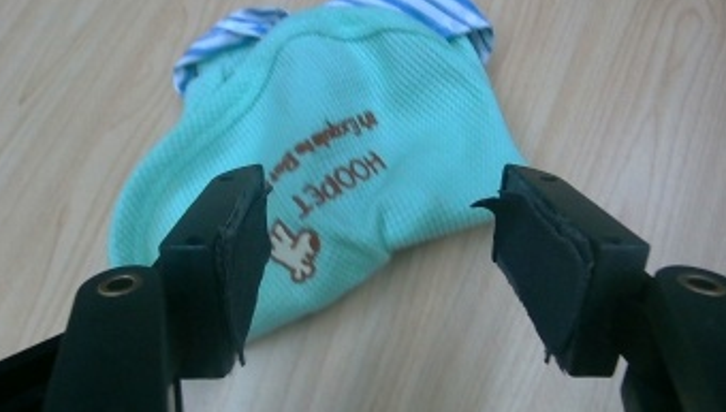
Prompt: At which pixel can you see a turquoise garment, and how far away, in cm? Don't guess: give 'unknown' if it isn't shown.
Response: (346, 176), 17.5 cm

Prompt: How long would a straight line from pixel (180, 284) to pixel (592, 193) be? Measure in cm. Leave out the unit.
Response: 16.6

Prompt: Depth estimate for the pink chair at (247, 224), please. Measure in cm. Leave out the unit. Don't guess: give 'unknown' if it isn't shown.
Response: unknown

